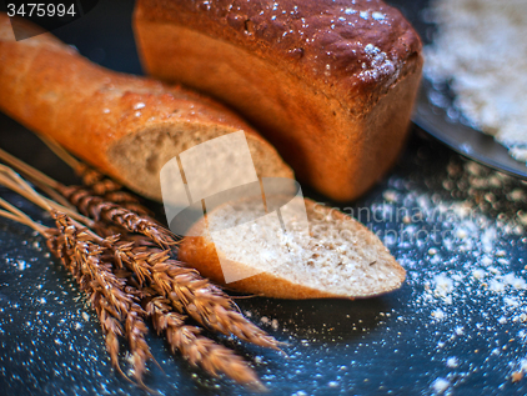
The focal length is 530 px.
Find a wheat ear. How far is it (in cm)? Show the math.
Pixel: (199, 345)
Edges: (145, 306), (262, 389)
Apparent span = sqrt((262 - 145)**2 + (389 - 306)**2) = 143 px
True span ~ 7.0 cm
Depth = focal length * true span / apparent span = 530 * 7.0 / 143 = 25.9 cm
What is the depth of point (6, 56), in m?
0.344
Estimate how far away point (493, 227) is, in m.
0.338
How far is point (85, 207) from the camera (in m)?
0.326
